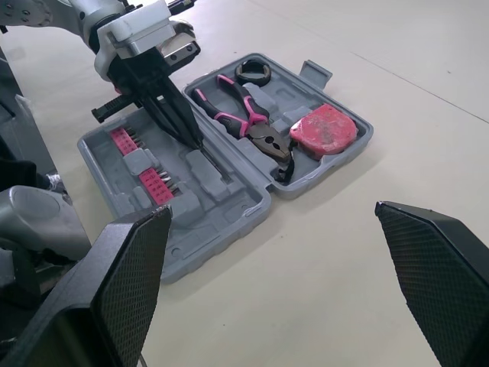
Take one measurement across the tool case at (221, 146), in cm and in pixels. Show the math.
Actual size ~ 25.8 cm
Edges: (119, 217), (329, 72)
Size in the image = sqrt((329 - 119)**2 + (217 - 72)**2) = 255 px
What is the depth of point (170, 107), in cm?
29.9
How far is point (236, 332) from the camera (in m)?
0.21
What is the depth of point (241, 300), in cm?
22.8
